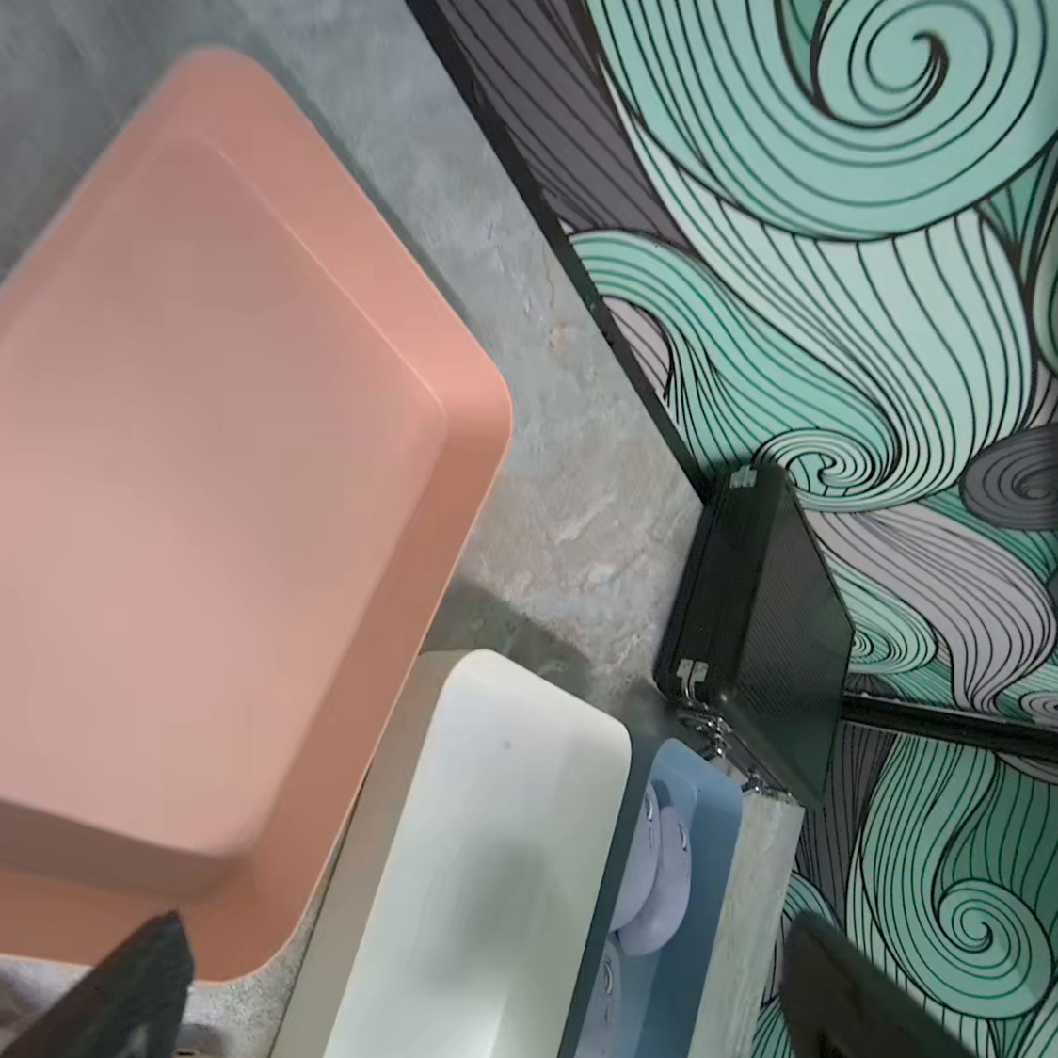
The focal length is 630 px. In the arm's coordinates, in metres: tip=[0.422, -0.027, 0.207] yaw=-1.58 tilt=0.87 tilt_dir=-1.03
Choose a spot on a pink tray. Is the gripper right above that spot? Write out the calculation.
Pink tray: at (33, 715)
Going straight down, the gripper lands at: (105, 702)
Gap right in the image ~ -0.022 m
Gap up in the image ~ 0.000 m
Image right, in the arm's axes = (cos(yaw), sin(yaw)) = (cos(-1.58), sin(-1.58)) = (-0.009, -1.000)
Image up, in the arm's axes = (-sin(yaw), cos(yaw)) = (1.000, -0.009)
Move = gap right * image right + gap up * image up = -0.022 * (-0.009, -1.000) + 0.000 * (1.000, -0.009) = (0.000, 0.022) m
New position = tip + move = (0.422, -0.027) + (0.000, 0.022) = (0.422, -0.005) m
Distance to move = sqrt(0.000**2 + 0.022**2) = 0.022 m
Lined up (within 0.02 m)? 0.022 >= 0.02, so no
